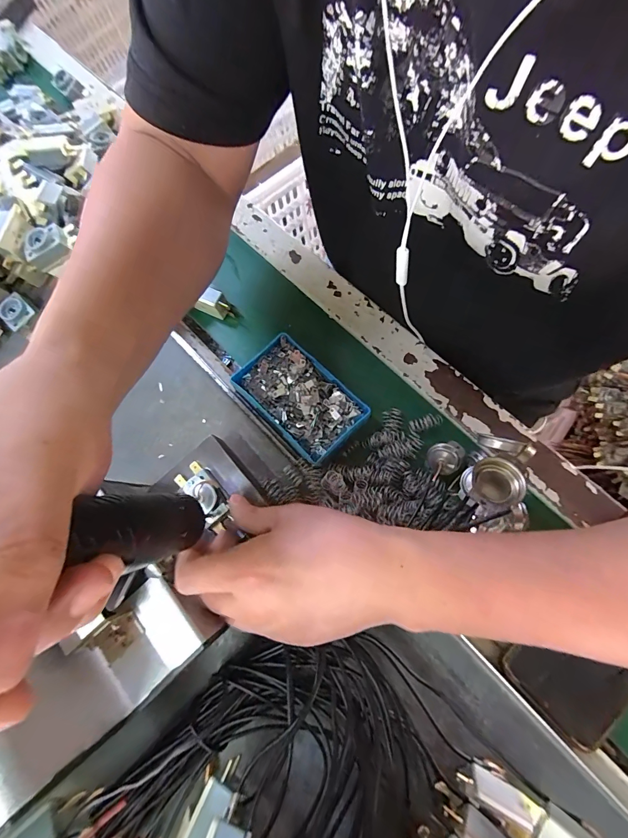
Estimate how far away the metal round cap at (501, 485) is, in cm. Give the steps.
Endpoints: (471, 482), (527, 482)
Real size ≈ 3.1 cm
Size in pixels = 527 - 471 = 56 px
Focal length ≈ 370 px
Depth = focal length × real size / size in pixels = 370 × 3.1 / 56 = 20.5 cm
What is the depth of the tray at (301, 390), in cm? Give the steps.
Endpoints: (254, 357), (342, 445)
Real size ≈ 11.4 cm
Size in pixels = √((342 - 254)² + (445 - 357)²) = 124 px
Depth = focal length × real size / size in pixels = 370 × 11.4 / 124 = 34.0 cm
